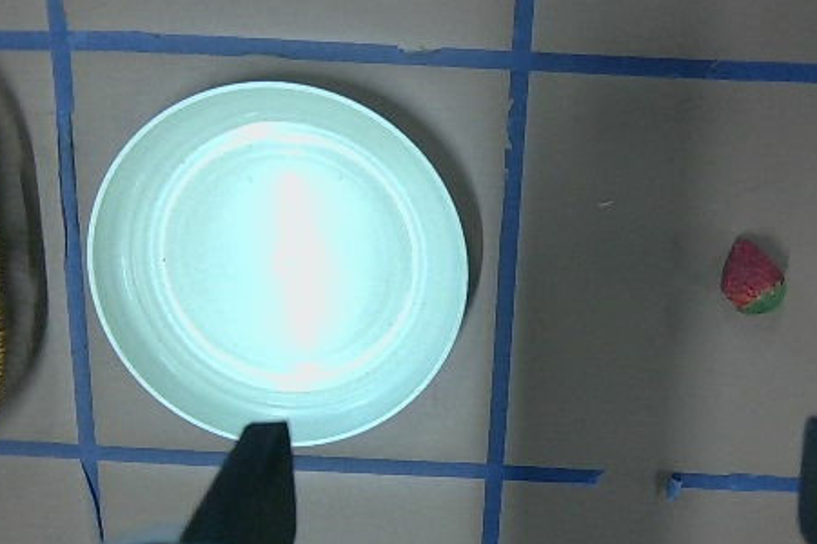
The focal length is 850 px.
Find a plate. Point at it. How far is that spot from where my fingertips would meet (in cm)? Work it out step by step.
Where the fingertips would meet: pixel (546, 443), depth ~ 15.9 cm
Plate: pixel (278, 245), depth ~ 45.7 cm
Ahead = object depth - fingertip depth = 45.7 - 15.9 = 29.8 cm
Right of the fingertips ~ -12.3 cm
Down from the fingertips ~ -3.4 cm
Total distance = sqrt(ahead**2 + right**2 + down**2) = sqrt(29.8**2 + (-12.3)**2 + (-3.4)**2) = 32.4 cm
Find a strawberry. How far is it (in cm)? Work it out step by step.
Pixel: (750, 278)
Edge pixels: (728, 258), (776, 305)
Span in the image = sqrt((776 - 728)**2 + (305 - 258)**2) = 67 px
Actual span ~ 3.5 cm
Distance = focal length * actual span / span in the image = 850 * 3.5 / 67 = 44.4 cm
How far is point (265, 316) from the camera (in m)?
0.47
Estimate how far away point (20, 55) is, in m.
0.44
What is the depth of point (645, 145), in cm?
44.7
